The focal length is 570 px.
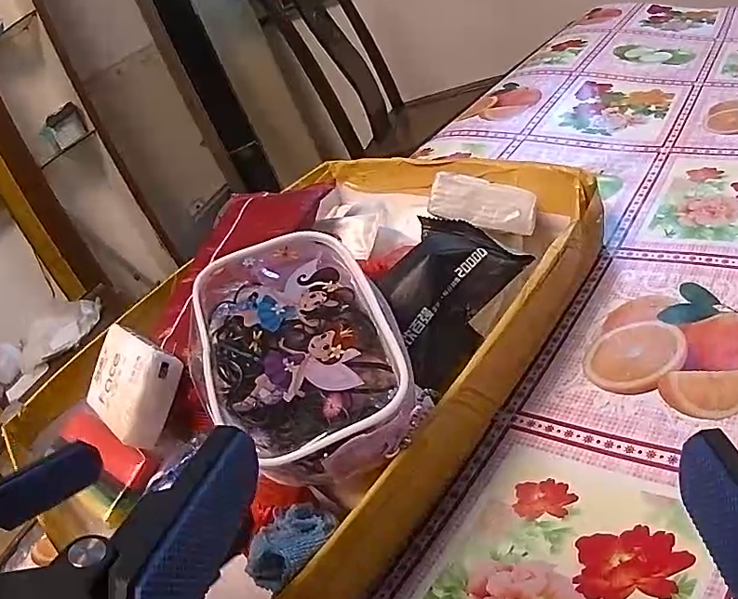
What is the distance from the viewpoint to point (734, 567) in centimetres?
7.7

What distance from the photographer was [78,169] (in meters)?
1.81

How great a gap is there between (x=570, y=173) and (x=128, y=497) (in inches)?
11.47

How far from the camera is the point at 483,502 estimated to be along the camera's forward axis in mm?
218

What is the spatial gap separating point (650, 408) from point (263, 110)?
190.2 cm

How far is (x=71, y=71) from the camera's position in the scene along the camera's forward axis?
1.62 meters

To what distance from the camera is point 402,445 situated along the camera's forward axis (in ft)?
0.62

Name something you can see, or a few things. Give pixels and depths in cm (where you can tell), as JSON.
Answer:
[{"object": "pouch", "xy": [301, 350], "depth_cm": 20.3}, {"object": "wooden chair", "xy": [339, 71]}, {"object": "tower air conditioner", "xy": [171, 6], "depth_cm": 161.8}]

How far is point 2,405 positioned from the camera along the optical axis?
1.52 m

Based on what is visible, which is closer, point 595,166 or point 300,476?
point 300,476

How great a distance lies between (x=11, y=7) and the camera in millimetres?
1491

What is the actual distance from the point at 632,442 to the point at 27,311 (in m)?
2.09

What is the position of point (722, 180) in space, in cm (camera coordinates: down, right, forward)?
(-7.5, 22.2, 30.7)

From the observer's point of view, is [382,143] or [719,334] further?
[382,143]

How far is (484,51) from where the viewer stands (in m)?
1.53

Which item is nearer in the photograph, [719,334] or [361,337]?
[361,337]

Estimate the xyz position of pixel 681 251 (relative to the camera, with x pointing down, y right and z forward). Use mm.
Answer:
(-25, 168, 276)

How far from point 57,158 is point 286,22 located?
1.11 m
